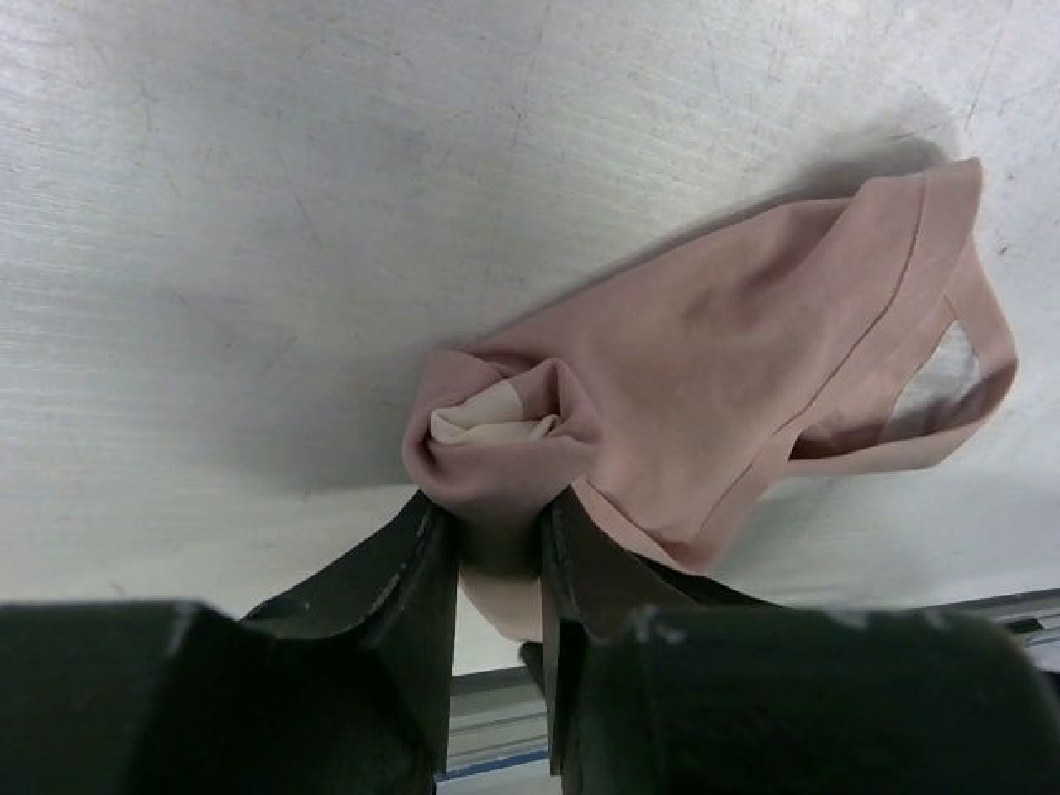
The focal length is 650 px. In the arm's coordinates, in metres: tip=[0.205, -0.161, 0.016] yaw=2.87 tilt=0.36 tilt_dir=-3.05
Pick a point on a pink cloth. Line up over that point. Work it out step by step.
Pink cloth: pixel (759, 355)
Spot straight below the gripper: (504, 479)
Offset right in the picture ≈ 0.057 m
Offset up in the picture ≈ 0.025 m
Picture right, in the arm's axes = (cos(yaw), sin(yaw)) = (cos(2.87), sin(2.87)) = (-0.963, 0.268)
Picture up, in the arm's axes = (-sin(yaw), cos(yaw)) = (-0.268, -0.963)
Move = offset right * picture right + offset up * picture up = 0.057 * (-0.963, 0.268) + 0.025 * (-0.268, -0.963) = (-0.062, -0.009) m
Target = tip + move = (0.205, -0.161) + (-0.062, -0.009) = (0.143, -0.170) m
Length of the move = sqrt((-0.062)^2 + (-0.009)^2) = 0.063 m
Lined up to begin with (within 0.02 m)? 0.063 >= 0.02, so no
